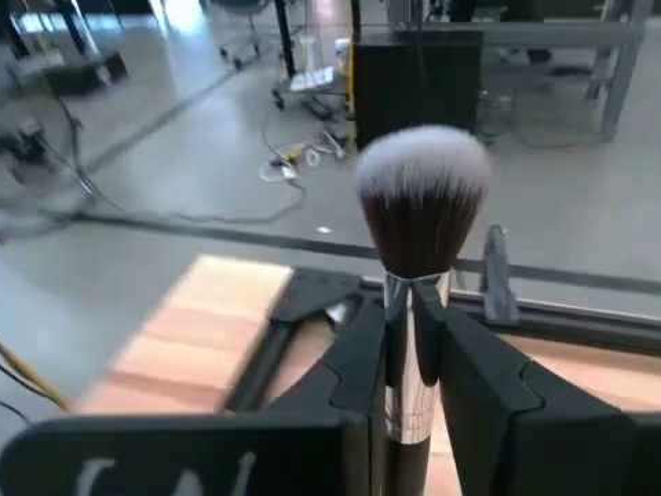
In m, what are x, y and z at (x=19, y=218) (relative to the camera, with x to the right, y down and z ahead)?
(-1.501, -0.143, 2.303)

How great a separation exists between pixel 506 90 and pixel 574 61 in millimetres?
447

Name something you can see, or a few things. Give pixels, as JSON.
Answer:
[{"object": "fluffy-headed makeup brush", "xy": [420, 207]}]

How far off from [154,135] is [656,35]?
409.4 cm

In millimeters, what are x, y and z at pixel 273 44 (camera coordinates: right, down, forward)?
(-489, -1781, 3979)

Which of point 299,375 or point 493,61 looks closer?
point 299,375

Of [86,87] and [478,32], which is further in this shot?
[86,87]

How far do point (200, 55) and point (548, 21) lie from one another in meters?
3.07

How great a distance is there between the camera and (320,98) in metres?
3.02

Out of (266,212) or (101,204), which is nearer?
(266,212)

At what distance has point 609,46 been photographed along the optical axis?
210.2 cm

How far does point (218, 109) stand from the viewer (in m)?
3.16

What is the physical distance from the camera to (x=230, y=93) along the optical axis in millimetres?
3379

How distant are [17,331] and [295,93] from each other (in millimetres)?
2089

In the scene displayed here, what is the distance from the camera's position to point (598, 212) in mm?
1813

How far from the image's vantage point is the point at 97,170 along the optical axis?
2.62m

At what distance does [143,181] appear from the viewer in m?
2.46

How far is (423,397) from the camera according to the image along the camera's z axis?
9.5cm
